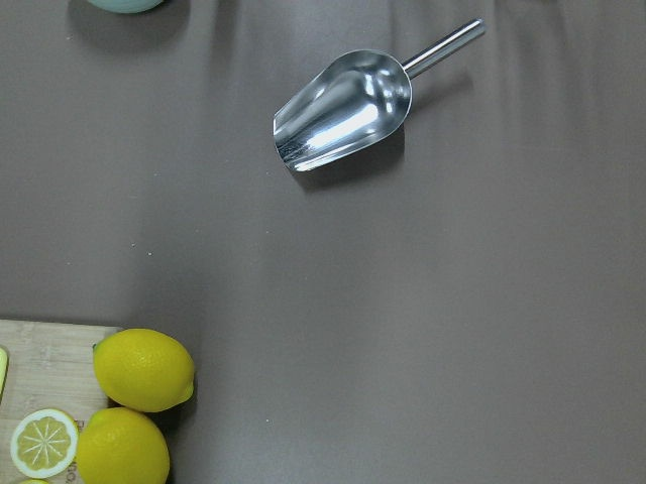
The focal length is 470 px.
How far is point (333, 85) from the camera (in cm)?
47.7
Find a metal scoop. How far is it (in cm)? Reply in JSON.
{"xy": [355, 103], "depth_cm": 48.0}
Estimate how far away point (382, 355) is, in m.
0.46
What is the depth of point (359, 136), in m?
0.47
